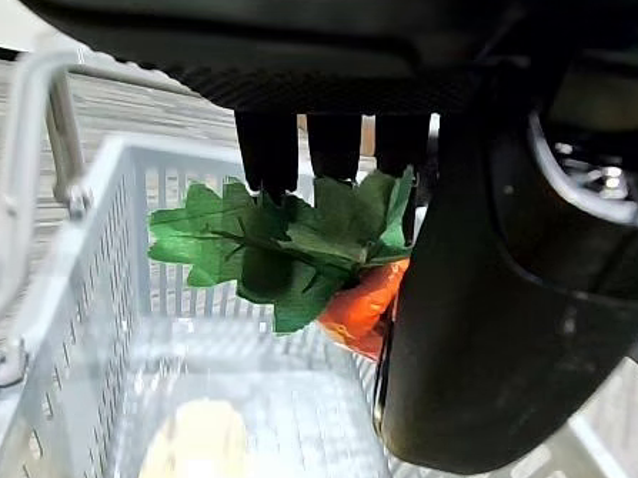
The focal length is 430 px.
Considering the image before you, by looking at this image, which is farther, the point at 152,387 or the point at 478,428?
the point at 152,387

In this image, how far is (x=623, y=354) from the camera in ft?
0.215

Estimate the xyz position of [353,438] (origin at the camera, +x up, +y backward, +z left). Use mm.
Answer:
(-193, -421, -35)

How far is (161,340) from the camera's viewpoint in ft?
1.505

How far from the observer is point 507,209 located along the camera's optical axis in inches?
2.37

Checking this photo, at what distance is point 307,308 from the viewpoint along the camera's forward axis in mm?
146

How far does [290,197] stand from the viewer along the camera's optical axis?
14.4cm

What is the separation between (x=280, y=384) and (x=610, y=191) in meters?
0.429

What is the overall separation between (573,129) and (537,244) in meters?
0.017

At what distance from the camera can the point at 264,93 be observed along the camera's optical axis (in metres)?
0.064

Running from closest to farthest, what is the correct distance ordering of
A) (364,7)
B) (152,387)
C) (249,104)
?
(364,7), (249,104), (152,387)

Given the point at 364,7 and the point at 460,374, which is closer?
the point at 364,7

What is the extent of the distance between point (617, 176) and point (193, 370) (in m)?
0.440

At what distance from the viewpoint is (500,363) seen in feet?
0.242

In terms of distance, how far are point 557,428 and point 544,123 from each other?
0.060 m

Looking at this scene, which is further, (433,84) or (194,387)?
(194,387)

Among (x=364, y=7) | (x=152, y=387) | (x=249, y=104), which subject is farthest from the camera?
(x=152, y=387)

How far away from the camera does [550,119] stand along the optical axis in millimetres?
57

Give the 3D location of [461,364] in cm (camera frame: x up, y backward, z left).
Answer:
(-2.3, -7.8, -2.7)

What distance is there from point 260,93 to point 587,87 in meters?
0.045

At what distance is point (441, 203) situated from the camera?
71 millimetres

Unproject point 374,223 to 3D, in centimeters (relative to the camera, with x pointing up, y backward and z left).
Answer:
(0.5, -13.2, -1.7)

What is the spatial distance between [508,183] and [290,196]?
94mm
